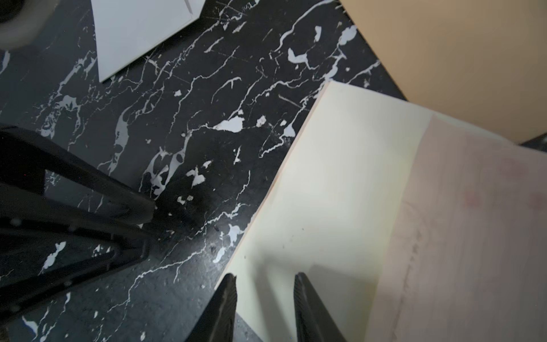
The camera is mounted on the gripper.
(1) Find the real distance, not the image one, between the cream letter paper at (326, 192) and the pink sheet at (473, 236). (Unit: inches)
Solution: 2.8
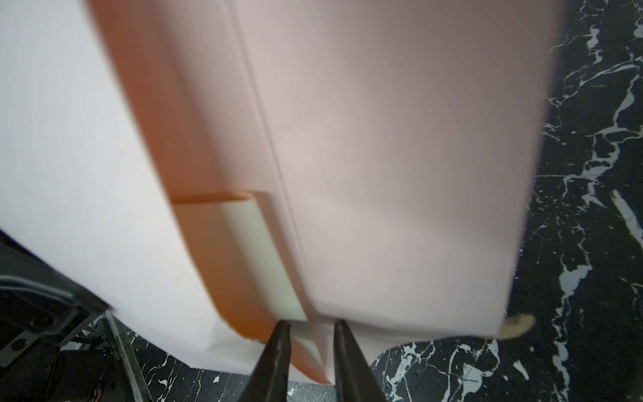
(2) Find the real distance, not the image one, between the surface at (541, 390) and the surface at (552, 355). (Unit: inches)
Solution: 1.0
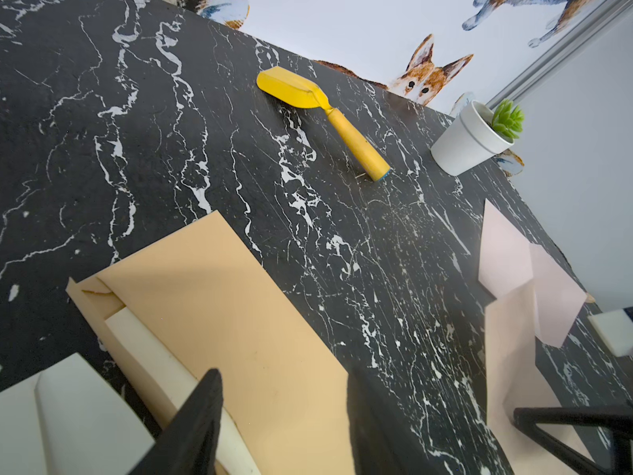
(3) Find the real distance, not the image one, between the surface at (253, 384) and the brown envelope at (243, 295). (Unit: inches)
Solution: 2.2
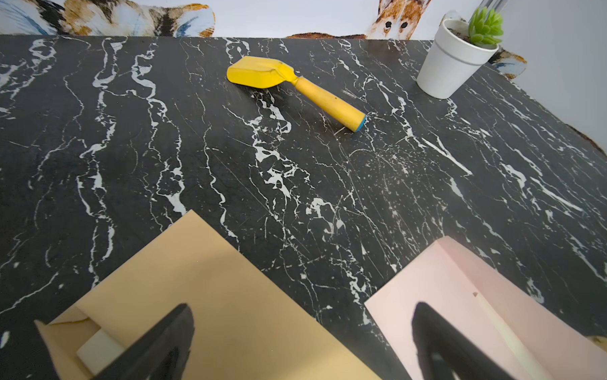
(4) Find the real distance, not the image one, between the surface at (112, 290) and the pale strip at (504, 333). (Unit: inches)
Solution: 12.8
